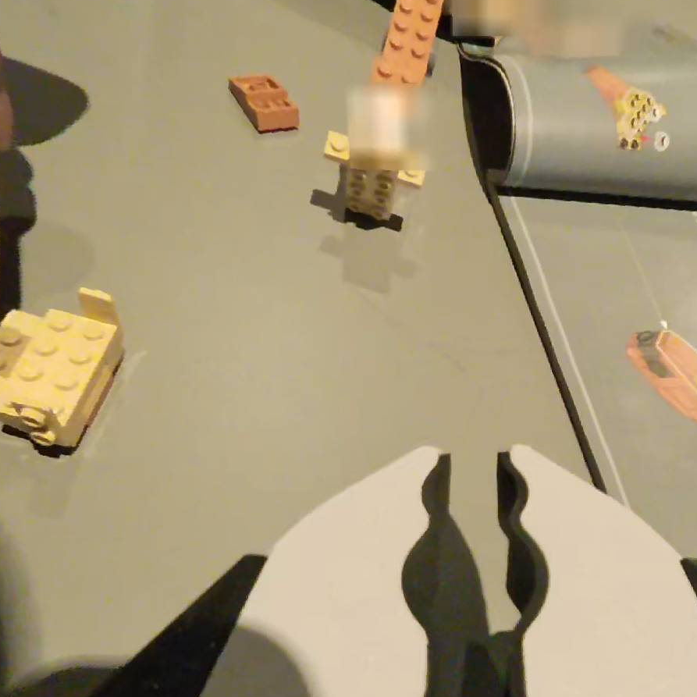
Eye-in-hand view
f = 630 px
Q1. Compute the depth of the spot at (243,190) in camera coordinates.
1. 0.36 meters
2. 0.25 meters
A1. 2

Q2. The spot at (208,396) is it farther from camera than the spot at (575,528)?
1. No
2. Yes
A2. 2

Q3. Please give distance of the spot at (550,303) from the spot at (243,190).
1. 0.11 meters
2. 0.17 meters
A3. 1

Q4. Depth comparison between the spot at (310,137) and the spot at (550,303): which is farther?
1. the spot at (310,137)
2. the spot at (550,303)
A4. 1

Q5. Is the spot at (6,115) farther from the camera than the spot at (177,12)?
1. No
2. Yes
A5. 1

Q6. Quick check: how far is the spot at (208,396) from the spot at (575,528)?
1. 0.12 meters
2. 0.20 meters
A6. 1

